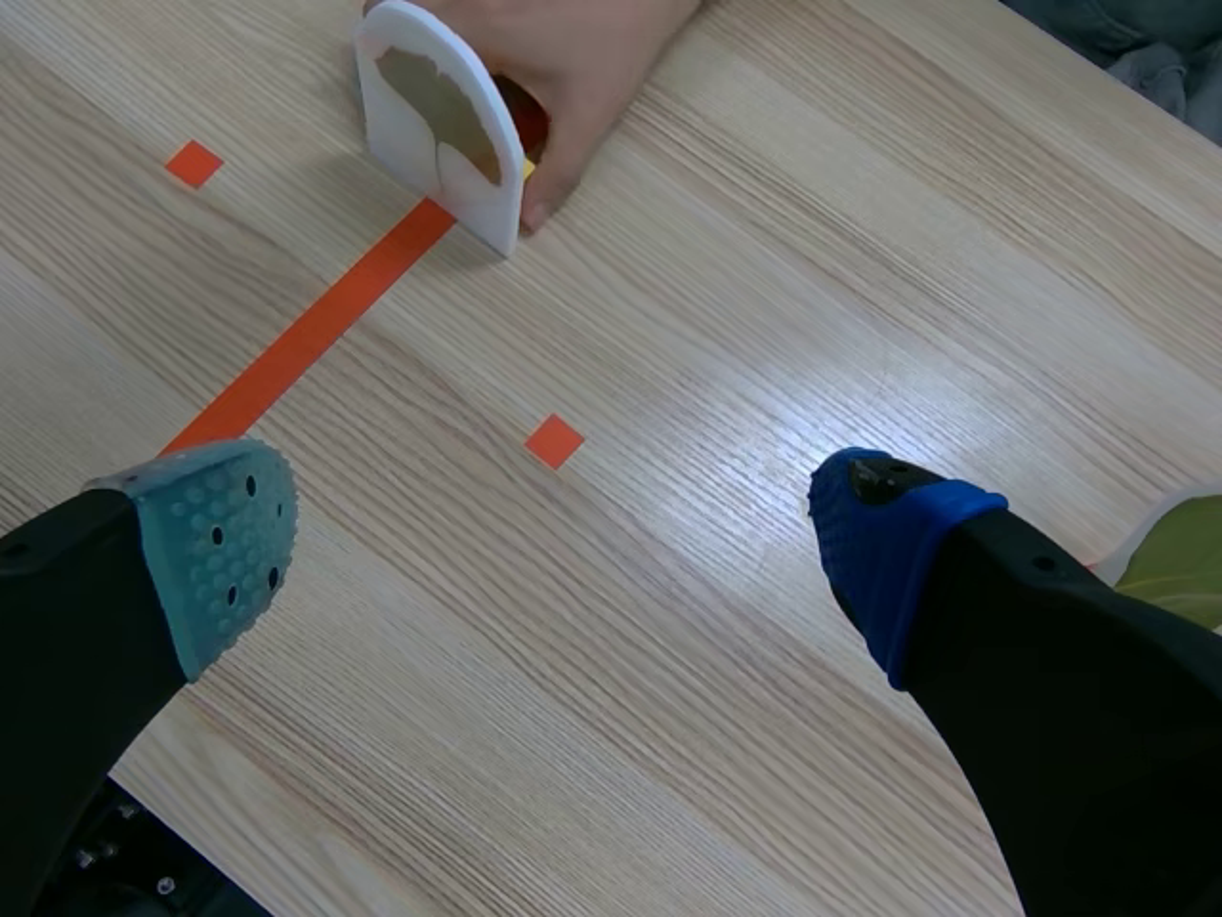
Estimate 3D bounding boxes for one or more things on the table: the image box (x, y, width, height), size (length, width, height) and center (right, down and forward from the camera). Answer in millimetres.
1. green leaf cutout: [376, 48, 126, 137]; [62, 8, 84]; [-73, -136, 329] mm

